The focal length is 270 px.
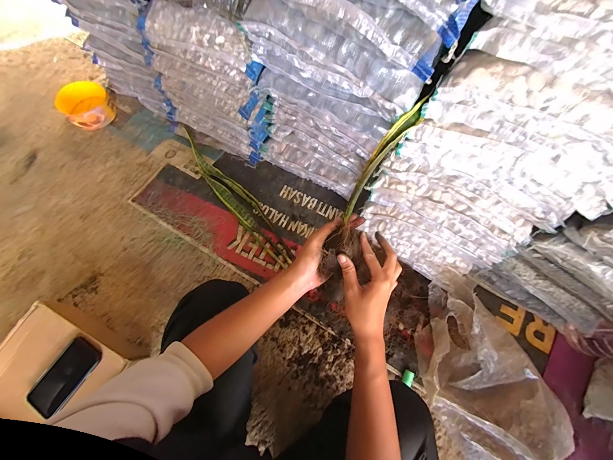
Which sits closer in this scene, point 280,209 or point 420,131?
point 420,131

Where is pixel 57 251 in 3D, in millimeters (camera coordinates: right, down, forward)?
(-699, 60, 765)

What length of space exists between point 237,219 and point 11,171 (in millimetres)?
713

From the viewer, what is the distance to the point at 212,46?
572 millimetres

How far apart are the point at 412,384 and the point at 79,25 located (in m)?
1.34

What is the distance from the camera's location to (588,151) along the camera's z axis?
391mm

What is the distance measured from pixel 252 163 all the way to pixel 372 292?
64.4 cm

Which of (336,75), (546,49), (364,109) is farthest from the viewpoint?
(364,109)

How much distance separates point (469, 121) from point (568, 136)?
0.424ft

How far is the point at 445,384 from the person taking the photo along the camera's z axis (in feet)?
2.17

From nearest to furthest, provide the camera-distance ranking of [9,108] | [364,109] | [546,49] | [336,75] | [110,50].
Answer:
1. [546,49]
2. [336,75]
3. [364,109]
4. [110,50]
5. [9,108]

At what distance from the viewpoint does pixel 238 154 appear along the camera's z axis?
0.87m

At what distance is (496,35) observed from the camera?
14.27 inches

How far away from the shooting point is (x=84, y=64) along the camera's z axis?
987mm

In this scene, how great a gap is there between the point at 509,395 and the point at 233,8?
99.0 centimetres

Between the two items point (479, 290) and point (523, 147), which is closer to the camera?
point (523, 147)

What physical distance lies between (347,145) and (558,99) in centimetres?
41.0

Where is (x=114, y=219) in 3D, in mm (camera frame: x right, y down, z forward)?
(-563, -29, 797)

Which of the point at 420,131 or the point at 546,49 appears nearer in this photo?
the point at 546,49

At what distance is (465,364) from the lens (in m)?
0.65

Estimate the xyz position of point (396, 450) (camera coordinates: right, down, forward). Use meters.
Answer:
(0.109, 0.265, 0.328)

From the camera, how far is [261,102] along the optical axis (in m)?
0.69

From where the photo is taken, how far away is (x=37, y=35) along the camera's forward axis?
1.01 meters
